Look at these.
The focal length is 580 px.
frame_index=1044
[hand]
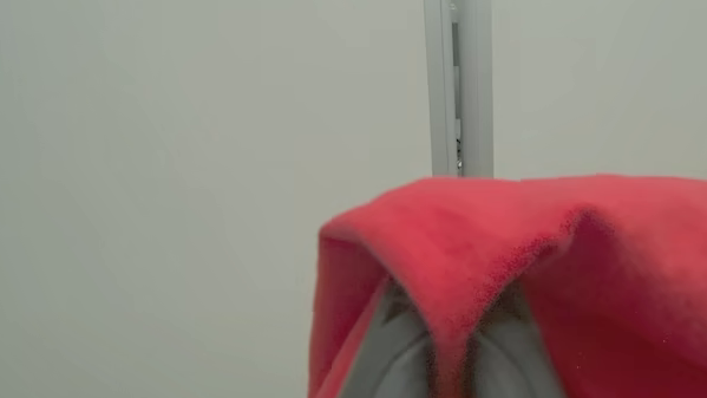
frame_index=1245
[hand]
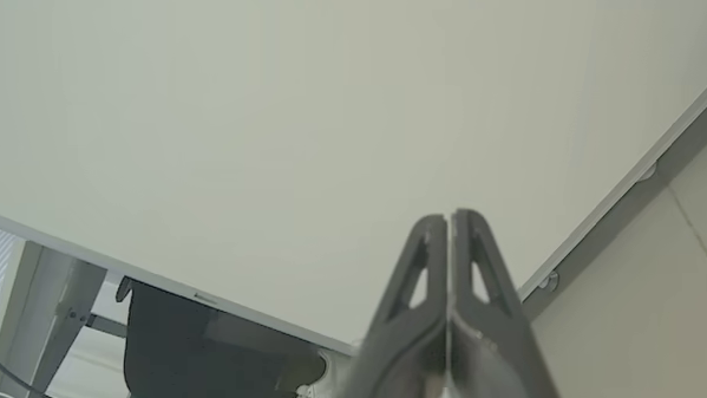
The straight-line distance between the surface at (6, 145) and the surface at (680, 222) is 88.8 centimeters.
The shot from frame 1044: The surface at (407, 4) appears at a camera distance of 60.3 centimeters.
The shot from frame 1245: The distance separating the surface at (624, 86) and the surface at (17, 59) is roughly 73.1 centimeters.
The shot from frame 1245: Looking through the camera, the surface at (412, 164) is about 77.6 centimeters away.
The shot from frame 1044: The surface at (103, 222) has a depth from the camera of 61.0 centimeters.
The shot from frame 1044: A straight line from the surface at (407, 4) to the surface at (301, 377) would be 42.8 centimeters long.
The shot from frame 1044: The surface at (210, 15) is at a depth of 58.0 centimeters.
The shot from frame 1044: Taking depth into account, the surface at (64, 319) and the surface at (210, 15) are 33.2 centimeters apart.
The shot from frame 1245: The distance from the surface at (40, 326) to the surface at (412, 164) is 84.2 centimeters.
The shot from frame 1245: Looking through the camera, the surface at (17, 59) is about 72.9 centimeters away.
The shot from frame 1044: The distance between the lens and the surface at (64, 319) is 62.4 centimeters.
